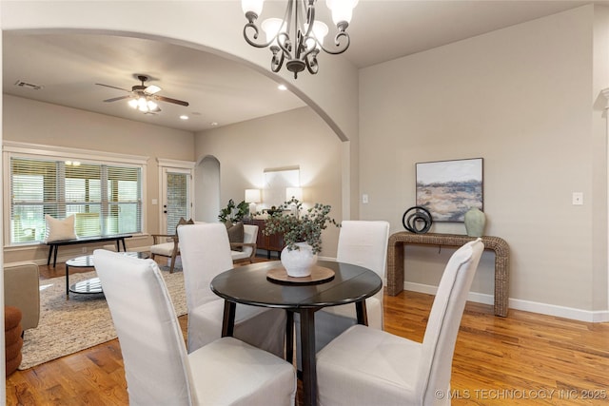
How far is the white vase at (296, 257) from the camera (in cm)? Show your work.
Opposite edges: (280, 257), (317, 257)
Physical size: about 21.0 cm
Size in the image = 317 - 280 = 37 px
Focal length: about 310 px
Depth = focal length * physical size / size in the image = 310 * 21.0 / 37 = 175.9 cm
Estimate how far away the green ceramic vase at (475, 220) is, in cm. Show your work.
Opposite edges: (475, 207), (475, 237)
Physical size: about 31.6 cm
Size in the image = 237 - 207 = 30 px
Depth = focal length * physical size / size in the image = 310 * 31.6 / 30 = 326.5 cm
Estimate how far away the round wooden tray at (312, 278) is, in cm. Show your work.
Opposite edges: (266, 276), (334, 274)
Physical size: about 38.9 cm
Size in the image = sqrt((334 - 266)^2 + (276 - 274)^2) = 68 px
Depth = focal length * physical size / size in the image = 310 * 38.9 / 68 = 177.3 cm
